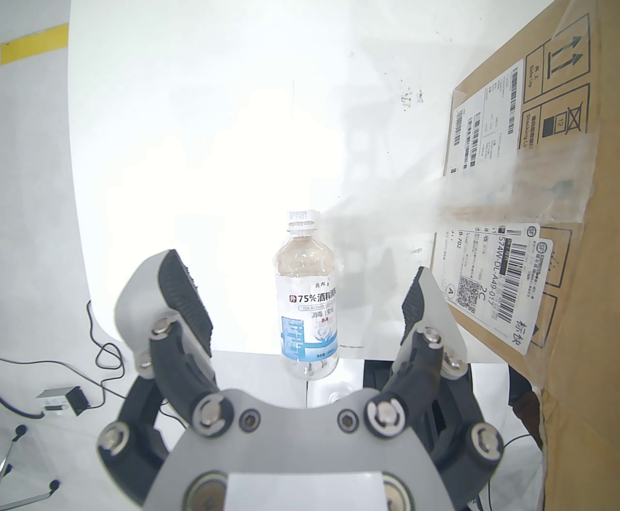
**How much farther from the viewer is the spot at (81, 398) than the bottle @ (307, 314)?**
~85.3 cm

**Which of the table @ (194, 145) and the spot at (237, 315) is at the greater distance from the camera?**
The spot at (237, 315)

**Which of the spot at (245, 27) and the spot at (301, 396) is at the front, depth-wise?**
The spot at (245, 27)

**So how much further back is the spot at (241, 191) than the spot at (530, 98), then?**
~13.7 cm

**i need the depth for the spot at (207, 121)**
~25.5 cm

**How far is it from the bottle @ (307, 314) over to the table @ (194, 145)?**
~22.8 cm

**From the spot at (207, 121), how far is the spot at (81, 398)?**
~155.0 cm

